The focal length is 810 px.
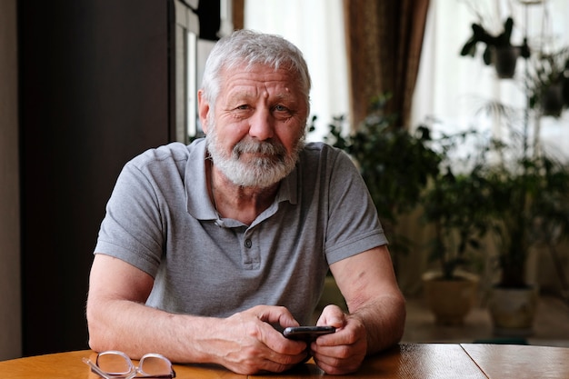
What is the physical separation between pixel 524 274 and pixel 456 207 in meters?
0.97

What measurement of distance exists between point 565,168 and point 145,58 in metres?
3.99

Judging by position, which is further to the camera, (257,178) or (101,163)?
(101,163)

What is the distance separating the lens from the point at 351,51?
6.47 meters

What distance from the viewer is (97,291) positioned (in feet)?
5.89

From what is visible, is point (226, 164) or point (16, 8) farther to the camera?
point (16, 8)

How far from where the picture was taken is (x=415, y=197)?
17.3 ft

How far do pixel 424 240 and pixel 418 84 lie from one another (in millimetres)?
1270

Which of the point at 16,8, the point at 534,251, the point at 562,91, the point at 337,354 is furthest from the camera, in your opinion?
the point at 534,251

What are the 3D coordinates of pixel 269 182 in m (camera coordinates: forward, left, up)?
(1.97, 0.04, 0.02)

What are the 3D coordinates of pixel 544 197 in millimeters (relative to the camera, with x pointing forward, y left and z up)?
(5551, -1781, -56)

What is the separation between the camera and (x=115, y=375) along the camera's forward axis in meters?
1.46

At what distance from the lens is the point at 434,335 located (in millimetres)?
5336

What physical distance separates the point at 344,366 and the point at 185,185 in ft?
2.22

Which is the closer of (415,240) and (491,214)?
(491,214)

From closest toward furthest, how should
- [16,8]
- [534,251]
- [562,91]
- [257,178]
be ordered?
[257,178] < [16,8] < [562,91] < [534,251]

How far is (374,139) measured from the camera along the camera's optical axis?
193 inches

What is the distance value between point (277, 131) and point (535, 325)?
4.25 metres

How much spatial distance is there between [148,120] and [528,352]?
4.93 ft

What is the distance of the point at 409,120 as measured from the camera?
652 centimetres

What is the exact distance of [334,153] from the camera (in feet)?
7.21

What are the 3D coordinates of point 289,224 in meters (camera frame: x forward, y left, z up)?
(2.05, -0.01, -0.09)

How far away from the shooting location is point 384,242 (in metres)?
2.02
